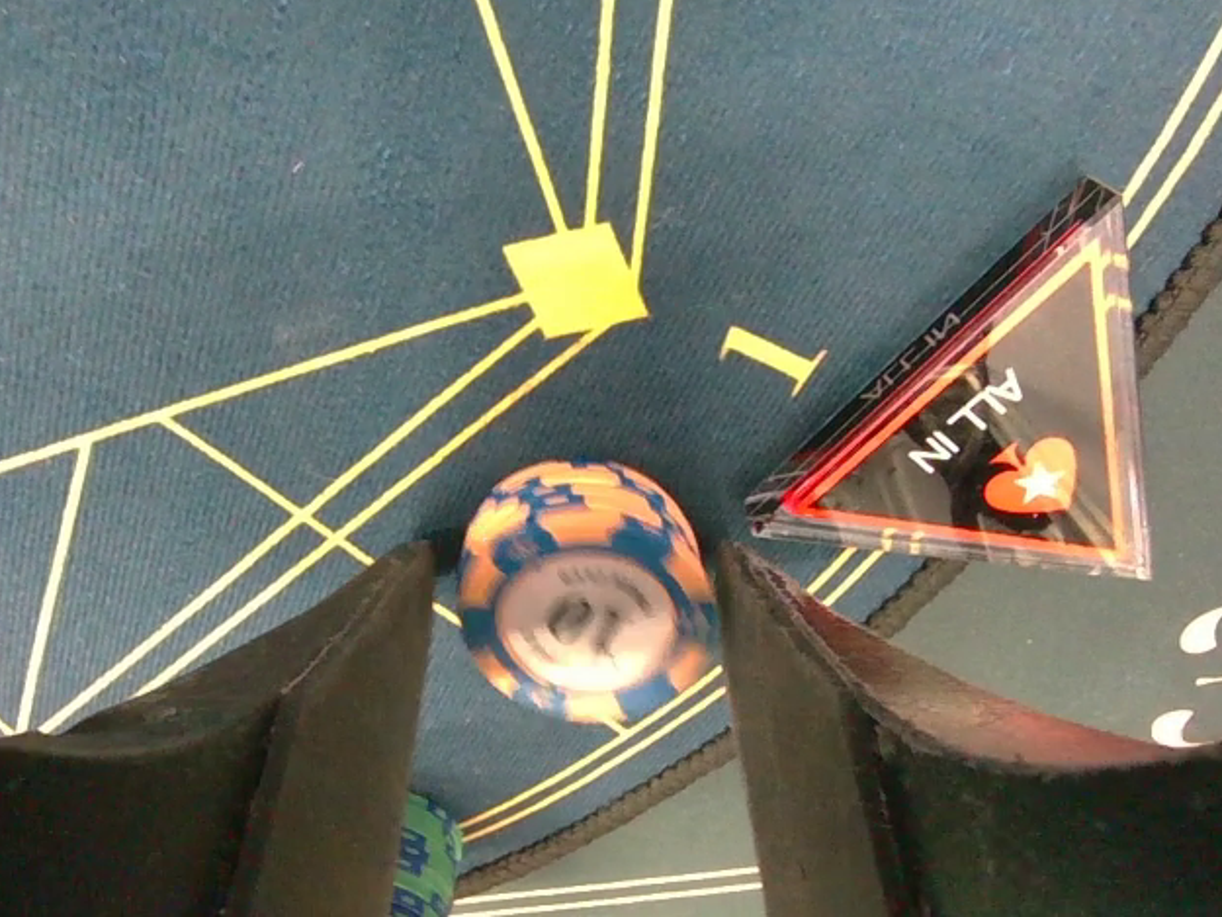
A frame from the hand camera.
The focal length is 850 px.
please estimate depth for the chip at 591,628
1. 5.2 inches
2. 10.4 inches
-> 1.
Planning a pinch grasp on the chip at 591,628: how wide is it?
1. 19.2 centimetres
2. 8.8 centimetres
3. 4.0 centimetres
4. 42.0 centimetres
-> 3.
